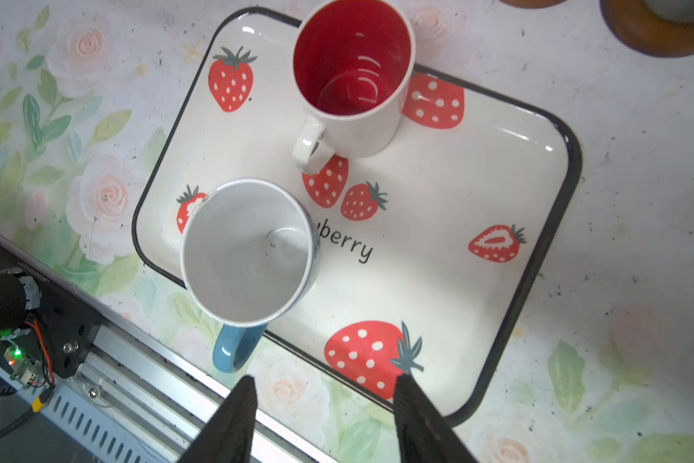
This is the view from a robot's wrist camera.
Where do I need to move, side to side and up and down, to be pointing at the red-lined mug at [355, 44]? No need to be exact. 3 centimetres to the right; 12 centimetres up
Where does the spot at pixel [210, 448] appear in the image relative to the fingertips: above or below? below
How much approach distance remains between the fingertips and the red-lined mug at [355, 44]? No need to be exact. 20 centimetres
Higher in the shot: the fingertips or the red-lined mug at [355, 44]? the red-lined mug at [355, 44]
